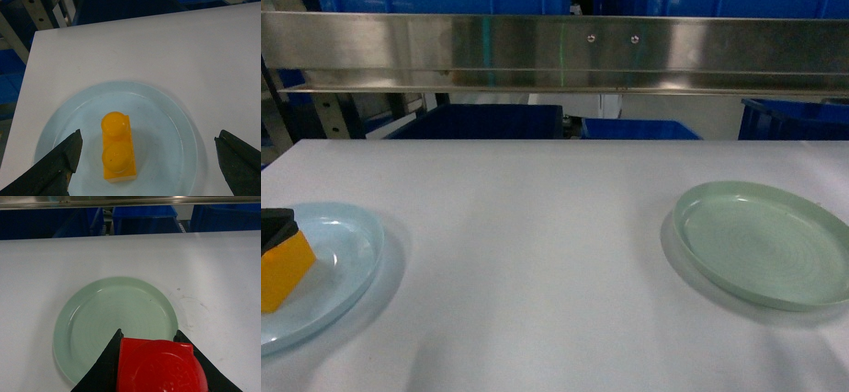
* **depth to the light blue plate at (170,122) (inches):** 8
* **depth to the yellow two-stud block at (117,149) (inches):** 6
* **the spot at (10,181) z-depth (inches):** 7
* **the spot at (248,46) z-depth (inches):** 12
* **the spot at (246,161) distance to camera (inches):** 3
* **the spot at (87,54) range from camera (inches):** 12
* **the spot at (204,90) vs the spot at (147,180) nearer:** spot at (147,180)
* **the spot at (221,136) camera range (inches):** 4
